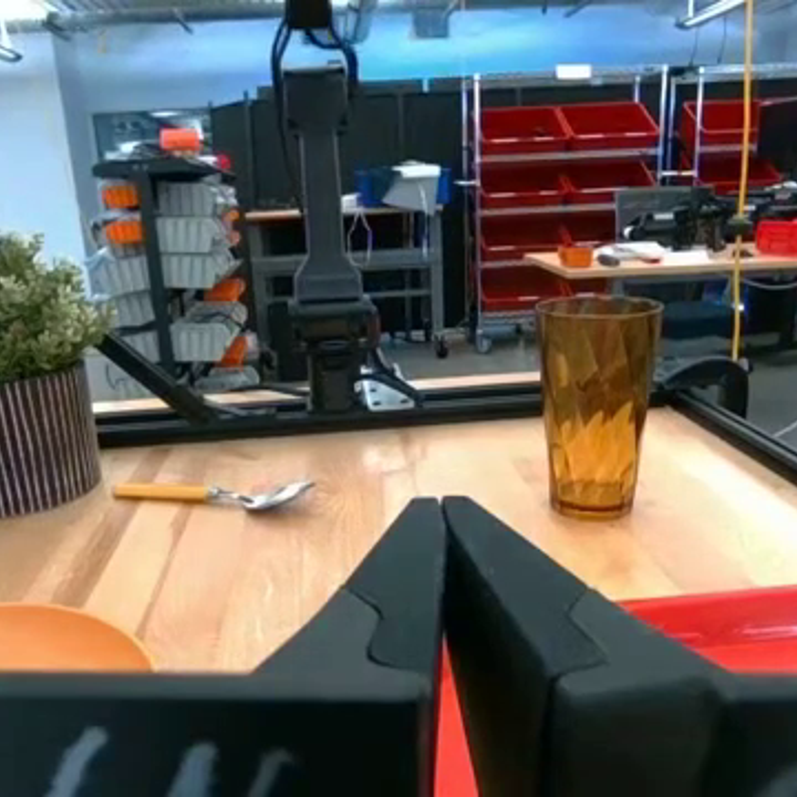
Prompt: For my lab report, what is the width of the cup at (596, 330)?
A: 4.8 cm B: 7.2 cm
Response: B: 7.2 cm

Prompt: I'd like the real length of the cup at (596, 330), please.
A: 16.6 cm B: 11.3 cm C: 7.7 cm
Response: A: 16.6 cm

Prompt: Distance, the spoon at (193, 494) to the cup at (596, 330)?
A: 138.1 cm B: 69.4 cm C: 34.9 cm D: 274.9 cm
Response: C: 34.9 cm

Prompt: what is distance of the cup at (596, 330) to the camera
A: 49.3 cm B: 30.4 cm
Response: A: 49.3 cm

